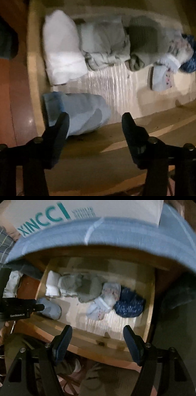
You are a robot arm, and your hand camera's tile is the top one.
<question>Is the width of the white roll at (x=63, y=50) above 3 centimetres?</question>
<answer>yep</answer>
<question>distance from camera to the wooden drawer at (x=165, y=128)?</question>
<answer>about 16.0 centimetres</answer>
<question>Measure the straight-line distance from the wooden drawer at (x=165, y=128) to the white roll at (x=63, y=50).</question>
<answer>about 17.6 centimetres</answer>
